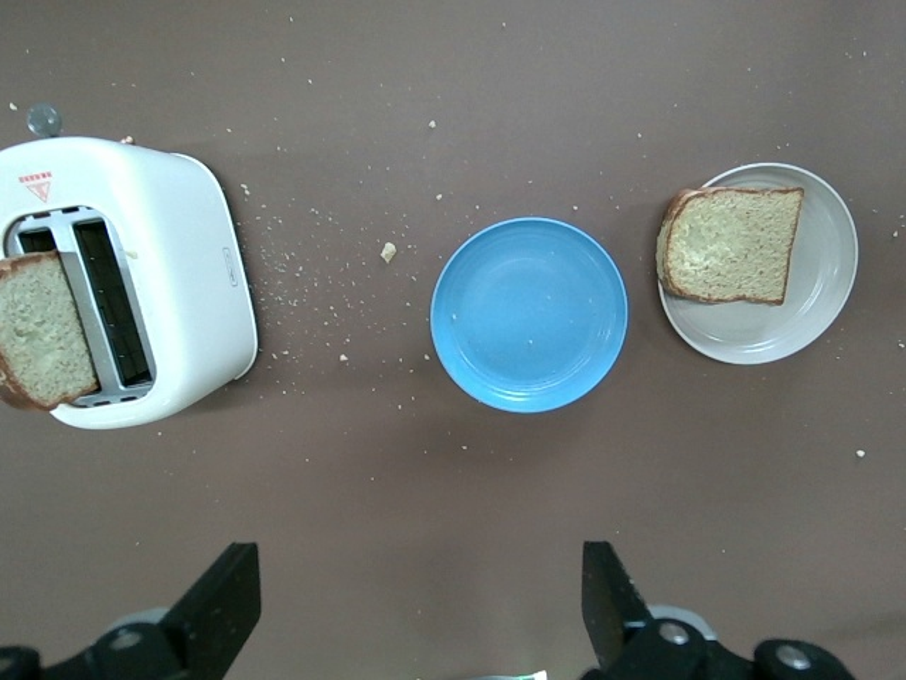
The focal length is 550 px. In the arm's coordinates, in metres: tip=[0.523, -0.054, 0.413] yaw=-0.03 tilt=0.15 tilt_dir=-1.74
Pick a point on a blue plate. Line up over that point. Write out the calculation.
Blue plate: pixel (530, 308)
Going straight down, the gripper lands at: (455, 311)
Offset right in the picture ~ 0.076 m
Offset up in the picture ~ 0.002 m
Picture right, in the arm's axes = (cos(yaw), sin(yaw)) = (cos(-0.03), sin(-0.03)) = (1.000, -0.030)
Picture up, in the arm's axes = (-sin(yaw), cos(yaw)) = (0.030, 1.000)
Move = offset right * picture right + offset up * picture up = 0.076 * (1.000, -0.030) + 0.002 * (0.030, 1.000) = (0.076, 0.000) m
New position = tip + move = (0.523, -0.054) + (0.076, 0.000) = (0.599, -0.054) m
Distance to move = sqrt(0.076**2 + 0.000**2) = 0.076 m
Already lined up (within 0.02 m)? 0.076 >= 0.02, so no
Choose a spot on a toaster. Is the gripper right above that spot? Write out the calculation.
Toaster: pixel (136, 220)
Going straight down, the gripper lands at: (455, 311)
Offset right in the picture ~ -0.230 m
Offset up in the picture ~ 0.098 m
Picture right, in the arm's axes = (cos(yaw), sin(yaw)) = (cos(-0.03), sin(-0.03)) = (1.000, -0.030)
Picture up, in the arm's axes = (-sin(yaw), cos(yaw)) = (0.030, 1.000)
Move = offset right * picture right + offset up * picture up = -0.230 * (1.000, -0.030) + 0.098 * (0.030, 1.000) = (-0.227, 0.105) m
New position = tip + move = (0.523, -0.054) + (-0.227, 0.105) = (0.296, 0.051) m
Distance to move = sqrt((-0.227)**2 + 0.105**2) = 0.250 m
Lined up (within 0.02 m)? 0.250 >= 0.02, so no
